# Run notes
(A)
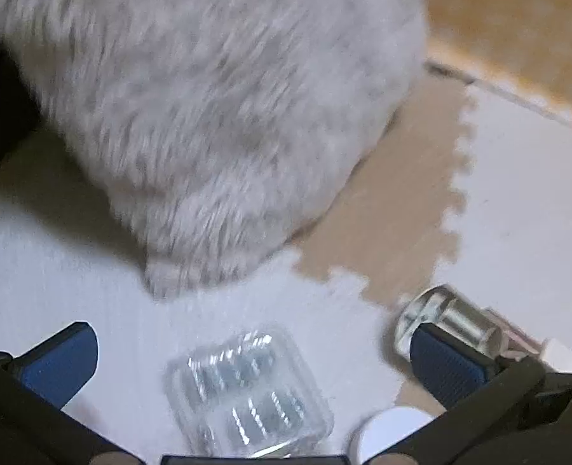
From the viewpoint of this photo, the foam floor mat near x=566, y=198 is 37.8 cm away.
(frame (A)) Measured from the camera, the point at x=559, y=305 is 30.8 cm away.
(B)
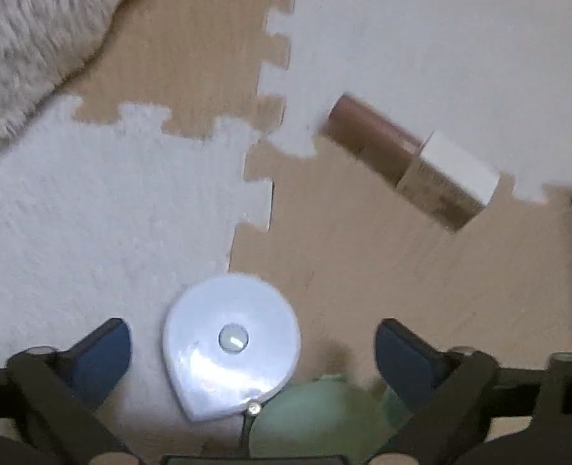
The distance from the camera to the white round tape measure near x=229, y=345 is 17.2 cm.
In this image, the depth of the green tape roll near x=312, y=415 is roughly 16.2 cm.
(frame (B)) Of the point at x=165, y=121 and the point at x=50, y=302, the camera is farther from the point at x=165, y=121.
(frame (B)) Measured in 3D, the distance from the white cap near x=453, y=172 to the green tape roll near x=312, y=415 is 12.1 cm.
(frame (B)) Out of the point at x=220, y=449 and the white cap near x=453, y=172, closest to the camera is the point at x=220, y=449.
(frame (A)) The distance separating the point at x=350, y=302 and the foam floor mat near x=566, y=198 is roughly 24.4 cm.
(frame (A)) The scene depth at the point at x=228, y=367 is 25.7 cm.
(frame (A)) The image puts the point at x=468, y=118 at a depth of 42.7 cm.
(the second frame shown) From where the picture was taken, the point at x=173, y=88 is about 23.1 cm away.
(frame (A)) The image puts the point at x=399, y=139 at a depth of 39.2 cm.
